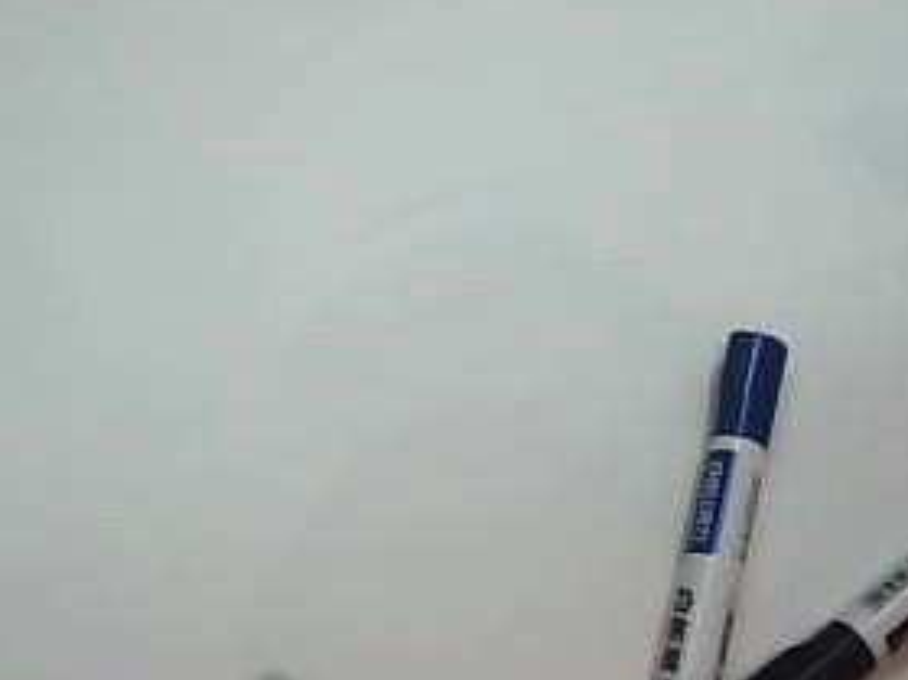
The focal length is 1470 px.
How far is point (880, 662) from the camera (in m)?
0.36
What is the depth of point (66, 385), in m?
0.40
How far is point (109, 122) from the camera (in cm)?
44.1
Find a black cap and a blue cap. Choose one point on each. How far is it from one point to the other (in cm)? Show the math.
Black cap: at (808, 678), depth ≈ 35.7 cm
Blue cap: at (753, 369), depth ≈ 39.5 cm
Gap in the image plane ≈ 7.0 cm
Depth gap = 39.5 - 35.7 = 3.8 cm
Distance = √(gap in the image plane² + depth gap²) = √(7.0² + 3.8²) = 8.0 cm
